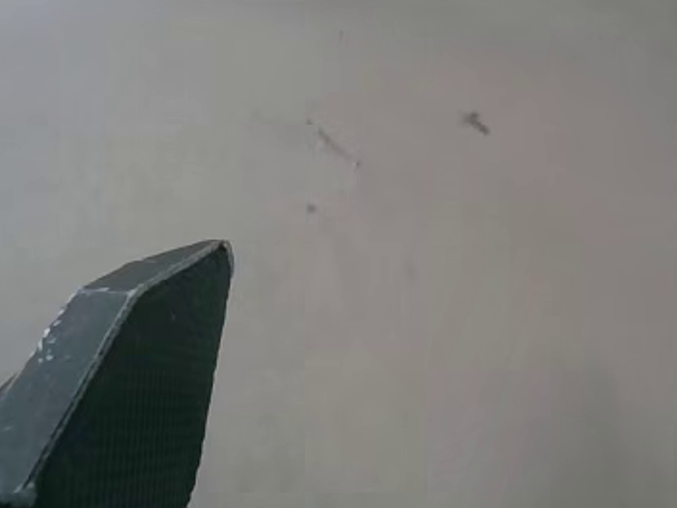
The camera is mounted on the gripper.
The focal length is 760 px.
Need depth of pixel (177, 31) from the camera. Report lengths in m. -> About 0.219 m.
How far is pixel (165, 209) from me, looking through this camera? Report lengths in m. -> About 0.171 m.
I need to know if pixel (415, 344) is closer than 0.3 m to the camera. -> Yes.
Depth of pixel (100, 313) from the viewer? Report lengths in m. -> About 0.075 m.
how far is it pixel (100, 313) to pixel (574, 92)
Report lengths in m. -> About 0.174 m.
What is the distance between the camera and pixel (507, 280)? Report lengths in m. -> About 0.163 m.
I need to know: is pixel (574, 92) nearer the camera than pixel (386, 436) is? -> No.
